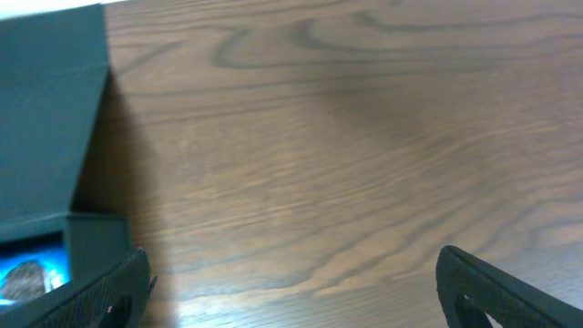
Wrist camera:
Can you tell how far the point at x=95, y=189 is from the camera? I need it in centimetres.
roughly 29.4 cm
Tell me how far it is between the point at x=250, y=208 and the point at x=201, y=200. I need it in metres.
roughly 0.049 m
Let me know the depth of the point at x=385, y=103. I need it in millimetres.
roughly 314 mm
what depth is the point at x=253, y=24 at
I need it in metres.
roughly 0.331 m
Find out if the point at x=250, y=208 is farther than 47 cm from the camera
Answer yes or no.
no
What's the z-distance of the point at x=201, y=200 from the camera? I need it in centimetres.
roughly 29.3 cm
